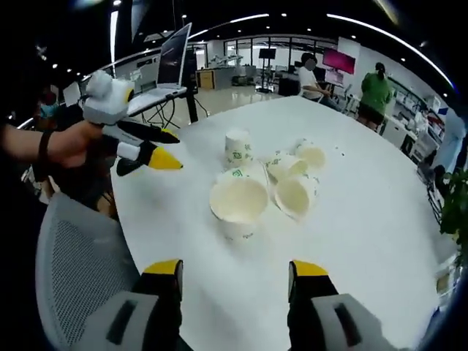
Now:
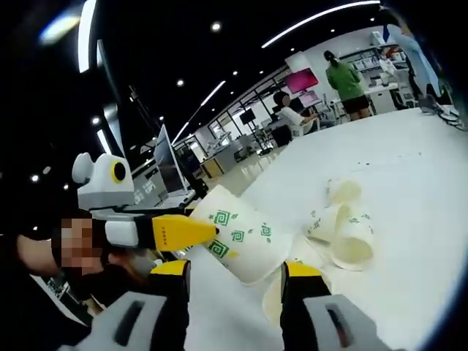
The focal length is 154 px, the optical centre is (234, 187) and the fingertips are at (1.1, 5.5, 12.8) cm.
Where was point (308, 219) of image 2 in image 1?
[271, 154]
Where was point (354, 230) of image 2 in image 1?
[302, 181]
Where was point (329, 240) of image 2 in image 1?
[278, 179]
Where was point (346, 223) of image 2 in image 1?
[299, 174]
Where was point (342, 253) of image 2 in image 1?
[284, 193]
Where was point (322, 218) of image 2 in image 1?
[282, 159]
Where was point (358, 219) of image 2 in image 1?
[309, 176]
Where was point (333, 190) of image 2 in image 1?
[302, 148]
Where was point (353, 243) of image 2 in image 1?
[296, 187]
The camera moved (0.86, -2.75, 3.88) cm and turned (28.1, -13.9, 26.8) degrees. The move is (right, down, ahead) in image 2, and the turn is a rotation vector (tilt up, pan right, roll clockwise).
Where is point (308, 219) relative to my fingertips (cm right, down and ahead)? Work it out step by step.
Same point in image 1: (271, 154)
Lens distortion: too large to triangulate
Depth ≈ 26.0 cm
Right of the camera ≈ 13.7 cm
Down from the camera ≈ 5.8 cm
Offset = (right, down, depth) - fingertips = (13.7, 5.8, 26.0) - (1.1, 5.5, 12.8) = (12.6, 0.3, 13.2) cm
Would the fingertips close on that exact spot? no
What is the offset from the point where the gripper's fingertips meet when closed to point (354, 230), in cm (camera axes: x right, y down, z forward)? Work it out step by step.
Same point in image 1: (302, 181)
Lens distortion: too large to triangulate
Depth ≈ 15.6 cm
Right of the camera ≈ 16.2 cm
Down from the camera ≈ 5.8 cm
Offset = (right, down, depth) - fingertips = (16.2, 5.8, 15.6) - (1.1, 5.5, 12.8) = (15.1, 0.3, 2.8) cm
Would the fingertips close on that exact spot? no
